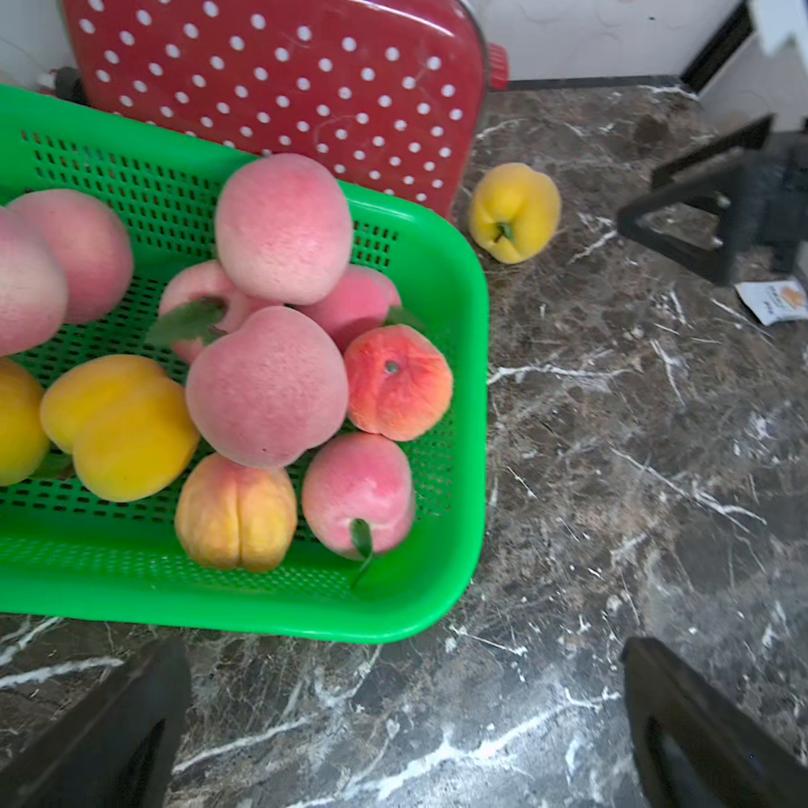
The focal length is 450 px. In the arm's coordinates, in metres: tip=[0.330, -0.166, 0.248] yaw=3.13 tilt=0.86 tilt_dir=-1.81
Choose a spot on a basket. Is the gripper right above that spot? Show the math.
Basket: at (112, 580)
Spot straight below the gripper: (330, 618)
Gap right in the picture ≈ -0.104 m
Gap up in the picture ≈ 0.017 m
Picture right, in the arm's axes = (cos(yaw), sin(yaw)) = (cos(3.13), sin(3.13)) = (-1.000, 0.012)
Picture up, in the arm's axes = (-sin(yaw), cos(yaw)) = (-0.012, -1.000)
Move = gap right × picture right + gap up × picture up = -0.104 × (-1.000, 0.012) + 0.017 × (-0.012, -1.000) = (0.104, -0.018) m
New position = tip + move = (0.330, -0.166) + (0.104, -0.018) = (0.434, -0.184) m
Distance to move = √(0.104² + (-0.018)²) = 0.106 m
Lined up (within 0.02 m)? 0.106 ≥ 0.02, so no
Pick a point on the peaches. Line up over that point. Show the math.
Peaches: at (266, 392)
Spot straight below the gripper: (330, 618)
Gap right in the picture ≈ -0.039 m
Gap up in the picture ≈ 0.095 m
Picture right, in the arm's axes = (cos(yaw), sin(yaw)) = (cos(3.13), sin(3.13)) = (-1.000, 0.012)
Picture up, in the arm's axes = (-sin(yaw), cos(yaw)) = (-0.012, -1.000)
Move = gap right × picture right + gap up × picture up = -0.039 × (-1.000, 0.012) + 0.095 × (-0.012, -1.000) = (0.038, -0.095) m
New position = tip + move = (0.330, -0.166) + (0.038, -0.095) = (0.368, -0.261) m
Distance to move = √(0.038² + (-0.095)²) = 0.102 m
Lined up before moving (within 0.02 m)? 0.102 ≥ 0.02, so no
